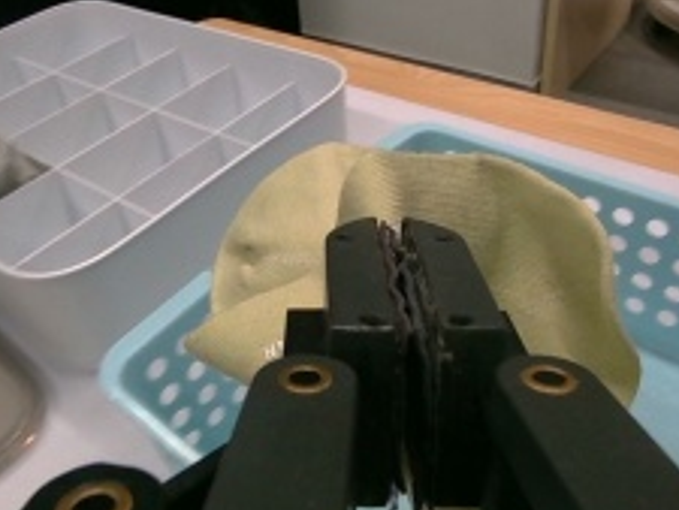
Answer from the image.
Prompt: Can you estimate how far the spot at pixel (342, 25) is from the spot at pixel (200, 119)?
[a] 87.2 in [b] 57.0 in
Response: b

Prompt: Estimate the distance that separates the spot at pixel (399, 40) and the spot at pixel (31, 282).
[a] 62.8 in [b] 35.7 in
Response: a

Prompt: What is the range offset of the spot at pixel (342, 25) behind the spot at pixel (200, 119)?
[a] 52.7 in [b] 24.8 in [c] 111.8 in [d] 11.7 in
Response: a

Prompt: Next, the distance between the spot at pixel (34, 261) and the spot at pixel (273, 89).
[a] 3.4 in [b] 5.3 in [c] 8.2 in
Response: c

